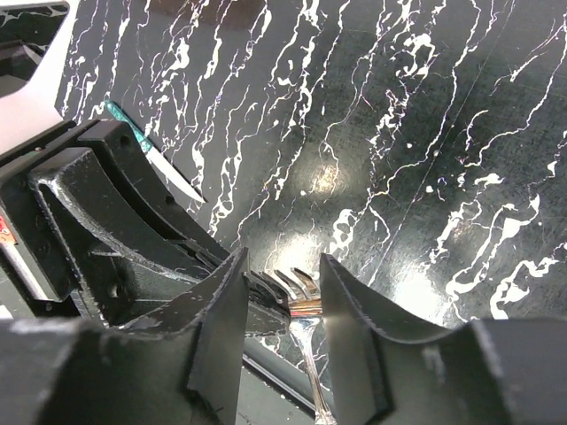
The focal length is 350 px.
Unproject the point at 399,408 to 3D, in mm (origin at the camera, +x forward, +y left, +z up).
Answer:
(56, -18, -31)

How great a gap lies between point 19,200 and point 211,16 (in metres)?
0.42

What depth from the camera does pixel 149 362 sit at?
0.05 metres

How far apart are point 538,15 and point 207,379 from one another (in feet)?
1.28

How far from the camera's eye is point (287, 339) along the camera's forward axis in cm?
42.2

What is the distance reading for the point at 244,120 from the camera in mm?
430

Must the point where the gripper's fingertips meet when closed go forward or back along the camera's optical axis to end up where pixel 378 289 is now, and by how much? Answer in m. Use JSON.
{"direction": "forward", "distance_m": 0.224}

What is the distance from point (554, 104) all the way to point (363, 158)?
17.2cm

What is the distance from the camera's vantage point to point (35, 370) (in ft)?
0.10

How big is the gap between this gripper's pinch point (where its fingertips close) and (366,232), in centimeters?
24.2

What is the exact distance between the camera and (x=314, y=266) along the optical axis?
1.320 feet

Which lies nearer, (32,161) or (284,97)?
(32,161)

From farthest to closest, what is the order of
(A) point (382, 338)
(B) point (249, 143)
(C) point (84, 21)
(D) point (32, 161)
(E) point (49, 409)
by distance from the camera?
1. (C) point (84, 21)
2. (B) point (249, 143)
3. (D) point (32, 161)
4. (A) point (382, 338)
5. (E) point (49, 409)

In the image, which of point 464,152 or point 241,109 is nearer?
point 464,152

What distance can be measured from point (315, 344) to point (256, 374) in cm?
9.7

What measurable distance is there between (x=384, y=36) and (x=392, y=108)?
75 millimetres

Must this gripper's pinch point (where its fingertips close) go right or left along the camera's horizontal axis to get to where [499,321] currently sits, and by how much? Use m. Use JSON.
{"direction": "right", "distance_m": 0.023}

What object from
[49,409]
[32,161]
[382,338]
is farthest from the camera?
[32,161]

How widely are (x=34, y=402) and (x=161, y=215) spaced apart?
0.408ft

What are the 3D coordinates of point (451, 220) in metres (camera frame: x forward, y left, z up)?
(0.340, -0.162, -0.005)

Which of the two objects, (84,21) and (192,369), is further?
(84,21)

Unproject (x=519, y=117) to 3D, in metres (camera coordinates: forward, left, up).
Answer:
(0.312, -0.211, 0.090)

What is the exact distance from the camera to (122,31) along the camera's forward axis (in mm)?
507

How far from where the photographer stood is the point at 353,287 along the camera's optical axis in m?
0.10

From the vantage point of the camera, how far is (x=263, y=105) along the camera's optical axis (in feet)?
1.37

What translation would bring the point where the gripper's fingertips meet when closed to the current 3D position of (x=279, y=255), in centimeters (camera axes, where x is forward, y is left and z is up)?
(27.2, 0.7, -2.8)

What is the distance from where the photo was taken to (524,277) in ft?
1.04
